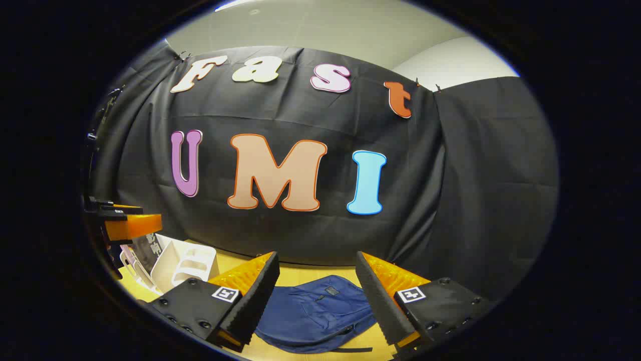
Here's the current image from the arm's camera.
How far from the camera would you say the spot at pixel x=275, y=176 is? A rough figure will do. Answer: 0.55 metres
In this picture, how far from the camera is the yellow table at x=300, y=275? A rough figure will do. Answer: 0.59 metres
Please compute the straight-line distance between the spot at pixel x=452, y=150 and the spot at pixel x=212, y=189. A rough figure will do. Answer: 1.22 metres
